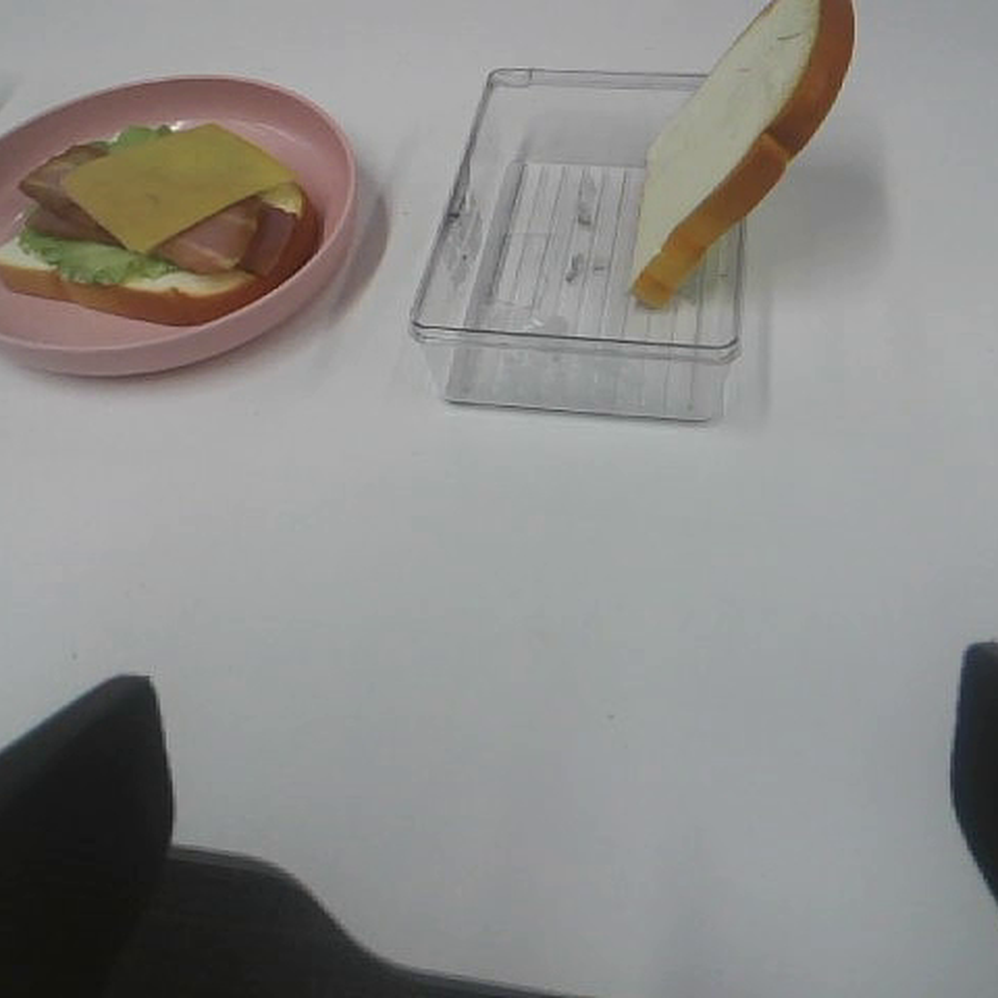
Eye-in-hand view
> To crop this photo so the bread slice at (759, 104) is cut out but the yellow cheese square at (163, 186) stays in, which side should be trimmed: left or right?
Right
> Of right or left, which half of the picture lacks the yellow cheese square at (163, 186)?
Right
